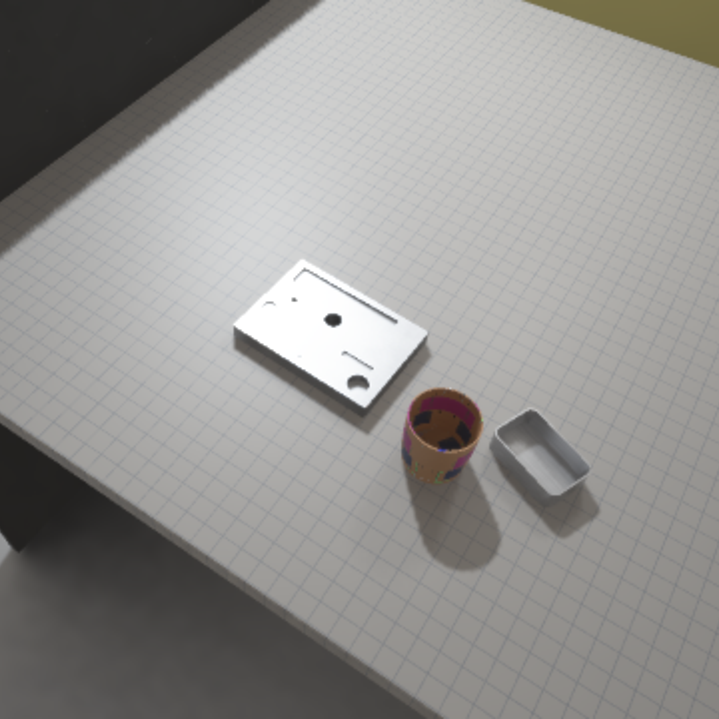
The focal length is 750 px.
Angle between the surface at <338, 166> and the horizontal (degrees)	0 degrees
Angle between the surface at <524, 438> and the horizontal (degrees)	1 degree
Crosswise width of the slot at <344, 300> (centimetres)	2.8 centimeters
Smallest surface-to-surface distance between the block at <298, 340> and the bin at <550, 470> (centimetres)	13.0 centimeters
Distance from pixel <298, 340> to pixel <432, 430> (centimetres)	18.9 centimeters
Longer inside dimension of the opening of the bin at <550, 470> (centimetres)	9.3 centimeters
